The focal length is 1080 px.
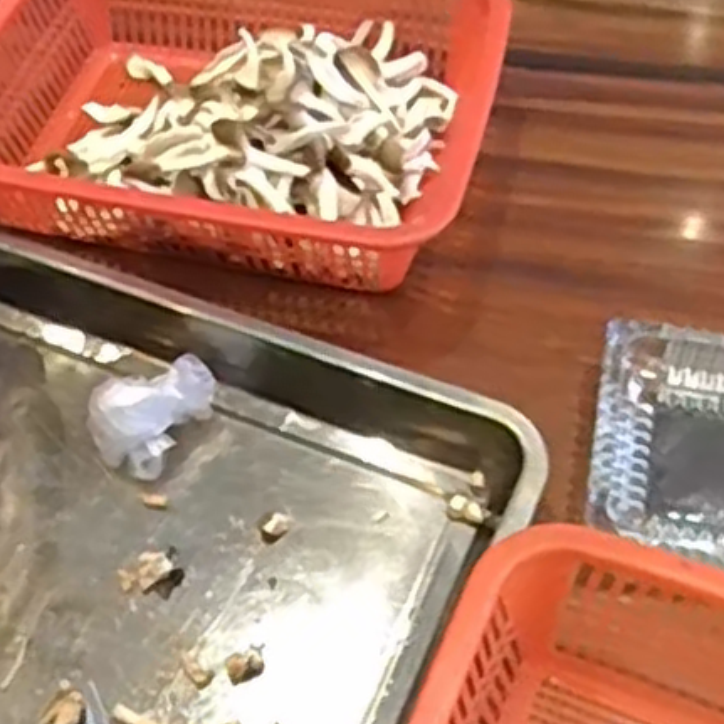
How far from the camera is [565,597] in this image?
1.845 feet

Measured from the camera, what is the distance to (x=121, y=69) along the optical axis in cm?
87.4

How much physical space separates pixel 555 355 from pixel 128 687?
13.12 inches

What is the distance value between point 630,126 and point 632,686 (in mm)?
425

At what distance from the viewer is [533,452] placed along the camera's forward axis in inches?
23.40

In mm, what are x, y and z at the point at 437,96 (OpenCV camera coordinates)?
(57, -202, 822)

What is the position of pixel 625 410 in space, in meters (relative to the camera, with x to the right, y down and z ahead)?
(0.156, 0.029, 0.650)

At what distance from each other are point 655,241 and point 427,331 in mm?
176

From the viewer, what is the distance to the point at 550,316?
725mm

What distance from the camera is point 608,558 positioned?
1.718 ft

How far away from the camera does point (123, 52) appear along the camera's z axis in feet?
2.886

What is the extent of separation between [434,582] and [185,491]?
0.543 ft

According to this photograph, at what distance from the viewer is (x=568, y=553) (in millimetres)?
525

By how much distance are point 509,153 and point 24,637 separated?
0.477 meters

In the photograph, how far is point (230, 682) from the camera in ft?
1.930

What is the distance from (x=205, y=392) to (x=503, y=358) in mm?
196

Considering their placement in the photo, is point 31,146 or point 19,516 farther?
point 31,146

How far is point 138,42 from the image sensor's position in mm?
889

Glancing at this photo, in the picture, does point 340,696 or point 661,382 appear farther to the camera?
point 661,382

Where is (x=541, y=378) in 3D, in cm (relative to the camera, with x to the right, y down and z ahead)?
(11.4, 1.1, 69.7)

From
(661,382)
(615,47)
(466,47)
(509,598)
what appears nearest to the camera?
(509,598)

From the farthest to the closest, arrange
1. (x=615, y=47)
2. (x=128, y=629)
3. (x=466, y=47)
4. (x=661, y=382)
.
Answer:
(x=615, y=47)
(x=466, y=47)
(x=661, y=382)
(x=128, y=629)
